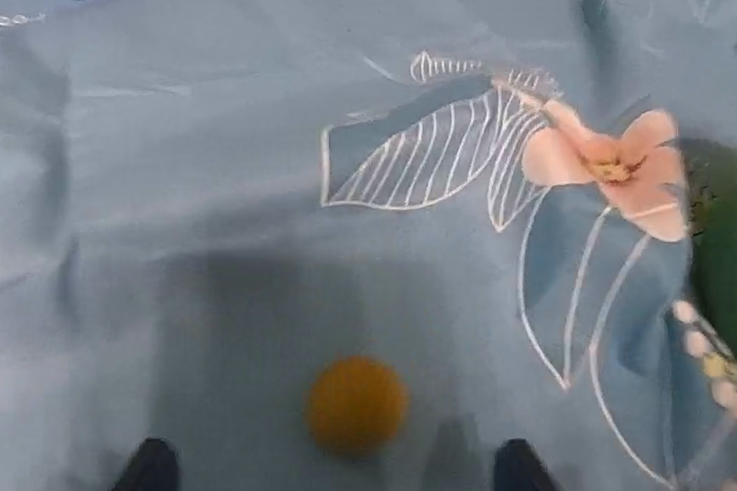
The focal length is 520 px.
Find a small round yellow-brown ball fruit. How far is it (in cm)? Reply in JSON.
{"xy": [359, 399], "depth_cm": 13.2}
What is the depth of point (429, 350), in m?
0.161
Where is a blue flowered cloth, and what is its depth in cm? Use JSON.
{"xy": [109, 150], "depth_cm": 18.0}
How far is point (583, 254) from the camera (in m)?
0.161
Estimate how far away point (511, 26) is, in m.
0.280
